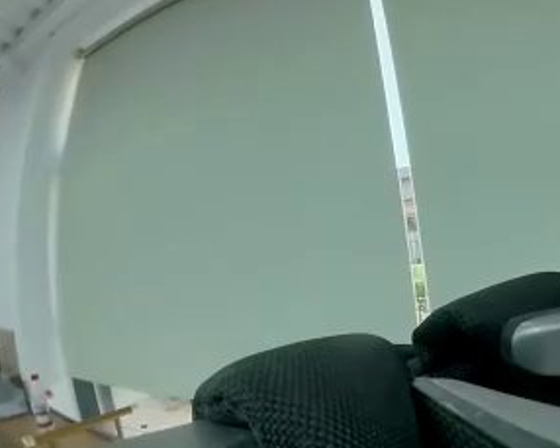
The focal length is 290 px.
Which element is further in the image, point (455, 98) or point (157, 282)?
point (157, 282)

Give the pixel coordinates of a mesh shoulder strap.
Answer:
(345, 445)

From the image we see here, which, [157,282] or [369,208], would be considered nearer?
[369,208]

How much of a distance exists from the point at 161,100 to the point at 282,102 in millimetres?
678

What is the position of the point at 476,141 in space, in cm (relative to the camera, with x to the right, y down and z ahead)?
(59.0, -27.0, 75.8)

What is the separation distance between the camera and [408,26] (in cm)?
91.9

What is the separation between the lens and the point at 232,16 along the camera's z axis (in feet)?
4.346

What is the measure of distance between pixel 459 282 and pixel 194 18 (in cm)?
174.6

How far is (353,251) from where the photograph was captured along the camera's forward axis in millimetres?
899

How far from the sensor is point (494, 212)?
708mm

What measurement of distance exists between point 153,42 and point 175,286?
1.324 m

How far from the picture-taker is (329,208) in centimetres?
95.4

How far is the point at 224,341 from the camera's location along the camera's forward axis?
1073 mm

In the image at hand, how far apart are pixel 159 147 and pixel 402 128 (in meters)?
1.050

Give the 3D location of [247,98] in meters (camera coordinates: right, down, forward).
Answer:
(-0.145, -0.494, 1.180)

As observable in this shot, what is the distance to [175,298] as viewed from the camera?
1201 mm

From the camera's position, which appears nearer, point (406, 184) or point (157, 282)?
point (406, 184)

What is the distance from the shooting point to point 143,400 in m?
1.510
